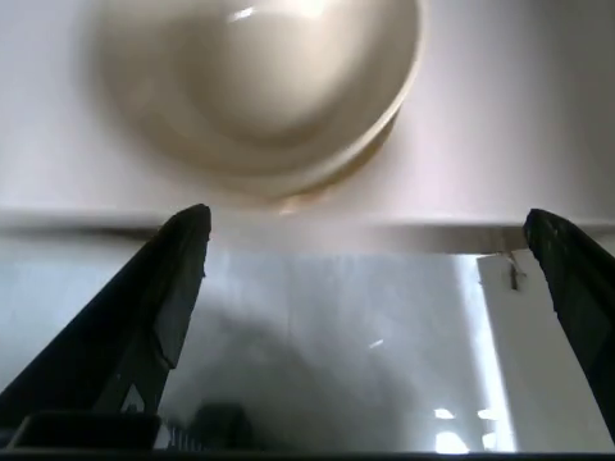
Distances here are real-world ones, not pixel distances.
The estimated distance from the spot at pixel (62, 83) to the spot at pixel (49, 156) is 0.052 m.
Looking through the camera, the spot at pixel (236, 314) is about 0.675 m away.
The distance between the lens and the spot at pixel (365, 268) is 0.663 m.
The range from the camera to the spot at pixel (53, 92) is 0.295 m.
